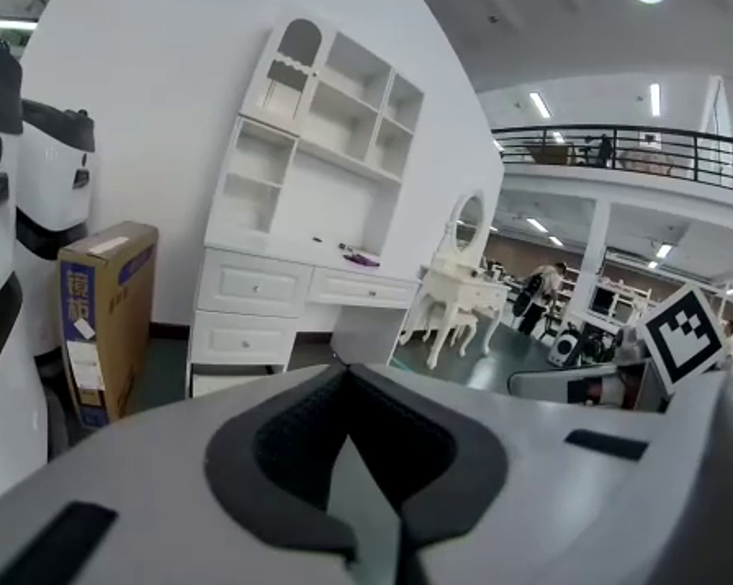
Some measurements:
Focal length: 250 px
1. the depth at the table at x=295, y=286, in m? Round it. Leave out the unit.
0.9
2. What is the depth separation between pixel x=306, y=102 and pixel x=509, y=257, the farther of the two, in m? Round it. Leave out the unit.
5.5
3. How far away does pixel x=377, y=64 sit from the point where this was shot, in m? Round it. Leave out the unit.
1.0
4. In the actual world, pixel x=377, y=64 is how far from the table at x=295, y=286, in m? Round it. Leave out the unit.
1.3
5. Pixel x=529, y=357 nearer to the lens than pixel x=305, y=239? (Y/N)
N
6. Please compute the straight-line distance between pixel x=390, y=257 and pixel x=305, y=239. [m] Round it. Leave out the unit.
0.7
